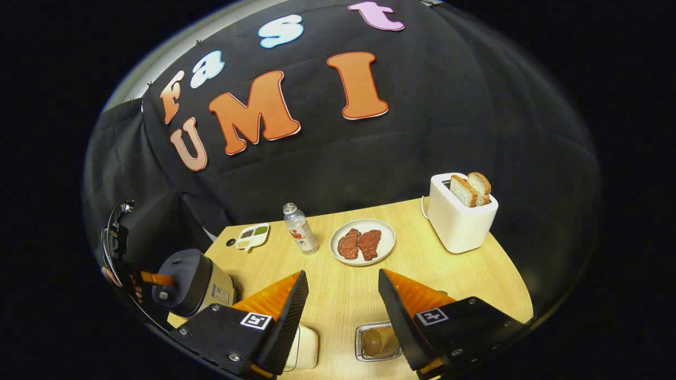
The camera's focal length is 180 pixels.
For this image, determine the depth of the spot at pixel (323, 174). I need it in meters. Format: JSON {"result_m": 0.689}
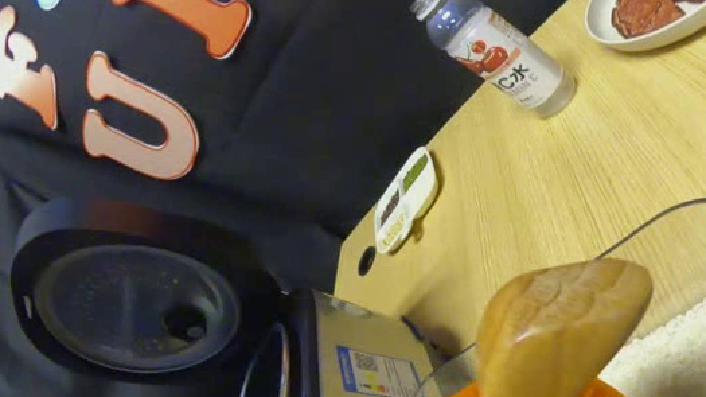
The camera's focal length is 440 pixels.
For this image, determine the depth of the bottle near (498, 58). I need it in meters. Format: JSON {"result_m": 0.360}
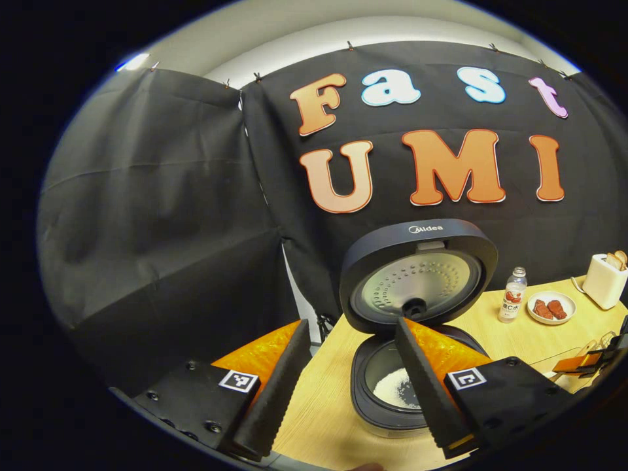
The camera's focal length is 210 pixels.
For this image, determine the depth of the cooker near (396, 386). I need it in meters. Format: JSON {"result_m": 0.265}
